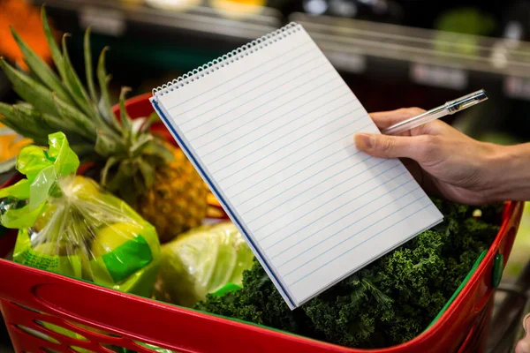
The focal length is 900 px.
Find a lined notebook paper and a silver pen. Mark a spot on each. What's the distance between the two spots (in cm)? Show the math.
Lined notebook paper: pixel (294, 161), depth: about 71.9 cm
Silver pen: pixel (437, 112), depth: about 74.0 cm
Gap across the image: about 12.5 cm
Depth gap = 74.0 - 71.9 = 2.1 cm
Total distance = sqrt(gap across the image^2 + depth gap^2) = sqrt(12.5^2 + 2.1^2) = 12.7 cm
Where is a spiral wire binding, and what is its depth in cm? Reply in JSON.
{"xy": [228, 59], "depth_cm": 73.9}
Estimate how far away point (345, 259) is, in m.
0.697
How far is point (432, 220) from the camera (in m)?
0.735
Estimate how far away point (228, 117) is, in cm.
71.9
